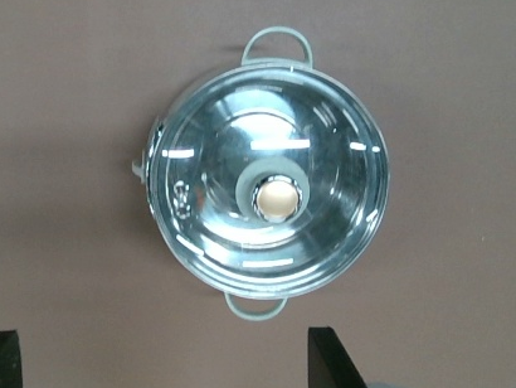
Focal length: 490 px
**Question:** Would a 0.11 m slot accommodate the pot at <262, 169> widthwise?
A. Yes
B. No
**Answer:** B

